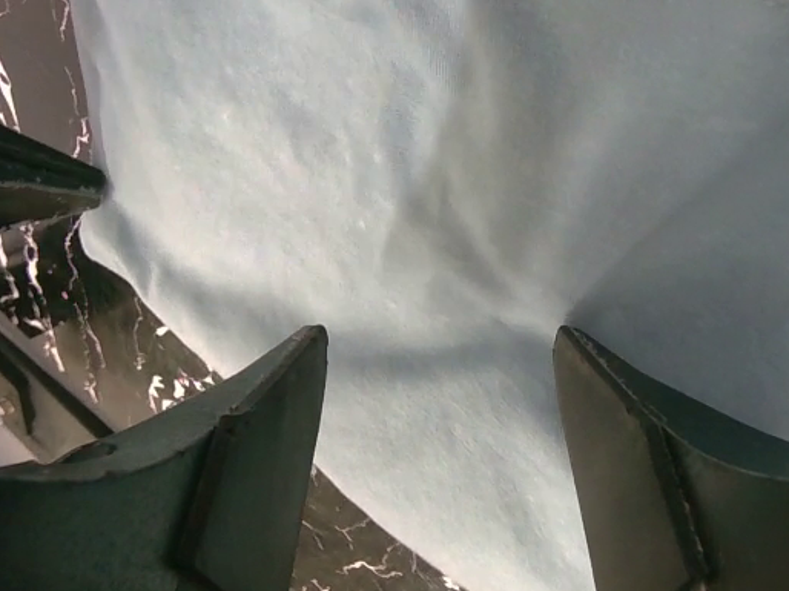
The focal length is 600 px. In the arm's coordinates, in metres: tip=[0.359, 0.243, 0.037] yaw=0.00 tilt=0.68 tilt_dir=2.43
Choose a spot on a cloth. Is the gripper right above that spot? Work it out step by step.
Cloth: at (436, 123)
Going straight down, the gripper lands at: (469, 311)
Offset right in the image ≈ -0.008 m
Offset up in the image ≈ 0.050 m
Image right, in the arm's axes = (cos(yaw), sin(yaw)) = (cos(0.00), sin(0.00)) = (1.000, 0.000)
Image up, in the arm's axes = (-sin(yaw), cos(yaw)) = (0.000, 1.000)
Move = offset right * image right + offset up * image up = -0.008 * (1.000, 0.000) + 0.050 * (0.000, 1.000) = (-0.008, 0.050) m
Target = tip + move = (0.359, 0.243) + (-0.008, 0.050) = (0.351, 0.293) m
Length of the move = sqrt((-0.008)^2 + 0.050^2) = 0.051 m
Lined up (within 0.02 m)? 0.051 >= 0.02, so no
